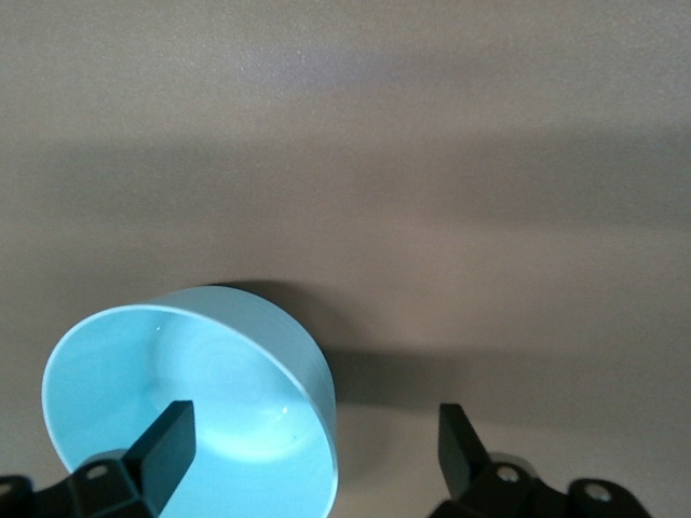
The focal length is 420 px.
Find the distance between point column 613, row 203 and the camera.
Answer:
Its depth is about 0.140 m.
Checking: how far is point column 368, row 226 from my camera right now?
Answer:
Roughly 0.159 m from the viewpoint.
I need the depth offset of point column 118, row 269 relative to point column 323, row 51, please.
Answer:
By about 0.045 m.
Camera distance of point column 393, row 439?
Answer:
0.189 m or so.
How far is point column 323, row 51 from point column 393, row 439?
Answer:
I'd say 0.163 m.
